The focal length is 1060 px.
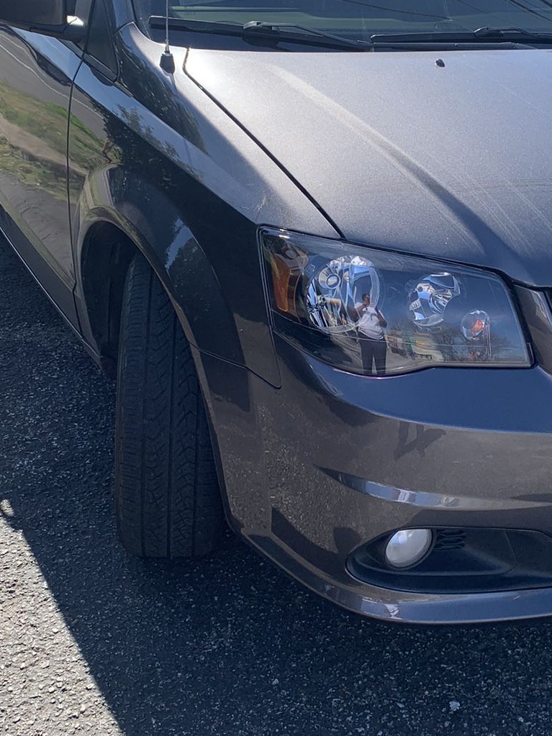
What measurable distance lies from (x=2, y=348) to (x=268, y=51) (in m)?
1.87

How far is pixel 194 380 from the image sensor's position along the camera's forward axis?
234cm

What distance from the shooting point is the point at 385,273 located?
1880 millimetres

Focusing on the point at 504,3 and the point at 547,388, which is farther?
the point at 504,3

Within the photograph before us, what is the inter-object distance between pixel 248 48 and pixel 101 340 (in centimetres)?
87

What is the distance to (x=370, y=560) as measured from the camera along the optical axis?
79.9 inches

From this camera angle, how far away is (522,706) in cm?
230

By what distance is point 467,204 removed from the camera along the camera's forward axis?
6.46 feet

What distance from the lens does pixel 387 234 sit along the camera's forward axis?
1.90 m

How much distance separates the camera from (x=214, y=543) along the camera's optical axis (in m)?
2.52

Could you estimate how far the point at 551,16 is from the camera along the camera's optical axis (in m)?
2.91

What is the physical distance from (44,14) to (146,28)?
1.00 ft

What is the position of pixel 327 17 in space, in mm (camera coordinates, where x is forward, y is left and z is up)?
(2671, -130, 902)

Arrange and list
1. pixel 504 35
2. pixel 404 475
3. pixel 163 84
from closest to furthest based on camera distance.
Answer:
pixel 404 475 → pixel 163 84 → pixel 504 35

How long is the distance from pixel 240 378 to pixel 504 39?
1.30m

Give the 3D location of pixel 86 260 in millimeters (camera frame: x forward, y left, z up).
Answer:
(2752, 487, 279)

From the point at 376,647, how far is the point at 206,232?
41.0 inches

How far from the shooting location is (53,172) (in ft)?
9.68

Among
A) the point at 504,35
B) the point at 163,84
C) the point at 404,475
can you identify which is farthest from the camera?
the point at 504,35

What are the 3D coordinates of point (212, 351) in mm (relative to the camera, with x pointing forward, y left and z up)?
(2139, 126, 34)

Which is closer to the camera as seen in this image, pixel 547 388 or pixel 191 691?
pixel 547 388

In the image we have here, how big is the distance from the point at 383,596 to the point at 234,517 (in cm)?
40

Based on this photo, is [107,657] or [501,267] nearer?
[501,267]
